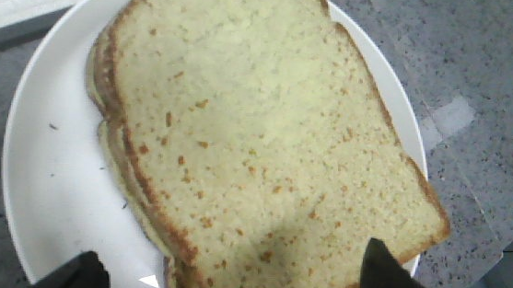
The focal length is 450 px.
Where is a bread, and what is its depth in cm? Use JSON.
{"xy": [259, 161], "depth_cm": 16.7}
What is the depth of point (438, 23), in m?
0.270
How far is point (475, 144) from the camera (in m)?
0.265
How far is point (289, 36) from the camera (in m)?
0.181
